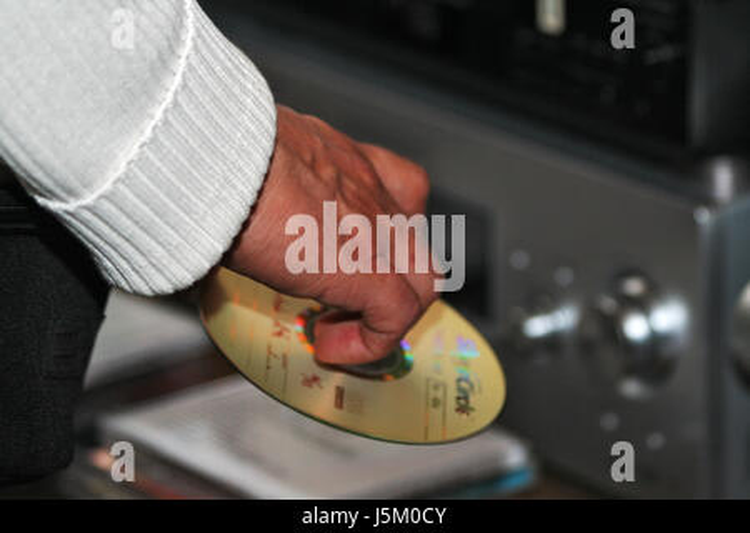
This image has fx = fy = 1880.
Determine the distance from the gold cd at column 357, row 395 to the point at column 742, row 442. 25.3 cm
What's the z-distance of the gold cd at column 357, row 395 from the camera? 66.9 cm
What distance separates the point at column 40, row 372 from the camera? 66.7 cm
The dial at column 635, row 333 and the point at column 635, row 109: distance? 10.4 cm
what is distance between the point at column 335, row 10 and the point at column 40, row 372 42.4 cm
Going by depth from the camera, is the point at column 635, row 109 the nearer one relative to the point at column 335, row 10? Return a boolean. True
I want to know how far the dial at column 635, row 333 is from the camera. 86.6 cm
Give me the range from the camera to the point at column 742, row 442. 85.0 cm
